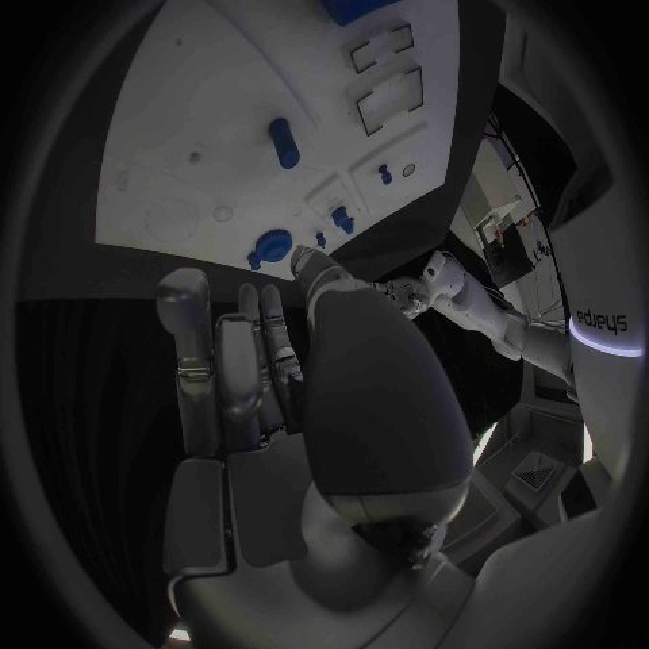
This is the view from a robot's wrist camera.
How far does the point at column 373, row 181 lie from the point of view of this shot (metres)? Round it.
0.22 metres

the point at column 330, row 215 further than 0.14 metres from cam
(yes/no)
yes

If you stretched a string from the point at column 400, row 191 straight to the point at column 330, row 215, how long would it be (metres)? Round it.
0.13 metres

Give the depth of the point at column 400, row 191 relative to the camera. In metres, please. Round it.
0.26 metres

